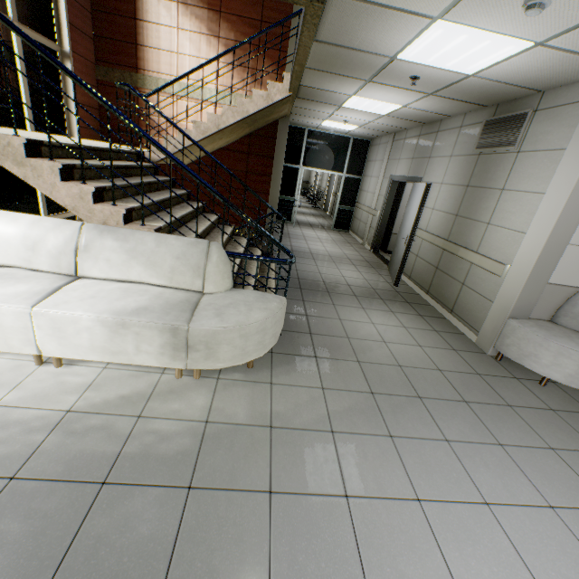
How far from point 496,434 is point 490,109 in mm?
4764

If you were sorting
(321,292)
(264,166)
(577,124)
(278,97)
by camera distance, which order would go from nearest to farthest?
(577,124), (321,292), (278,97), (264,166)

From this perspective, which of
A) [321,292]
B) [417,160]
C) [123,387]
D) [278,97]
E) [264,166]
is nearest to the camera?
[123,387]

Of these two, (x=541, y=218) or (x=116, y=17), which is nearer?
(x=541, y=218)

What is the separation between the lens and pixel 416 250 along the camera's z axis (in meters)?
6.21

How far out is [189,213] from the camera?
4465mm

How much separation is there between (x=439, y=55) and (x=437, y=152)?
120 inches

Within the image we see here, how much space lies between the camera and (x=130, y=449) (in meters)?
1.94

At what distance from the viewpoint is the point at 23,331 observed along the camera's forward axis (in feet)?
7.55

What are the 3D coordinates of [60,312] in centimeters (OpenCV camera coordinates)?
(-179, 18, 227)

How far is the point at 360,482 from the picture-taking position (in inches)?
78.2

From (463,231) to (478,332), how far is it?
1.71m

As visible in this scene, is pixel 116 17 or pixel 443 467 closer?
pixel 443 467

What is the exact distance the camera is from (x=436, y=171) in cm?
584

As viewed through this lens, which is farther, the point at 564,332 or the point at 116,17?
the point at 116,17

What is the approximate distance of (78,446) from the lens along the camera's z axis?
6.25 feet

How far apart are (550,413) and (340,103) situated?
6147 mm

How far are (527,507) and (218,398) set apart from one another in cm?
239

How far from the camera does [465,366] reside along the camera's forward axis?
3588 millimetres

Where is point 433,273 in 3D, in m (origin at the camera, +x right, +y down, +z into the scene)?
(2.74, -0.30, 5.49)

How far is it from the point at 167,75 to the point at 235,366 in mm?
8229

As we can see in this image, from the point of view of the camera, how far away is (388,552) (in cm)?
164

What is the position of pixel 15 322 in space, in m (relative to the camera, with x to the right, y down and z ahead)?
(-2.14, 0.26, 2.26)
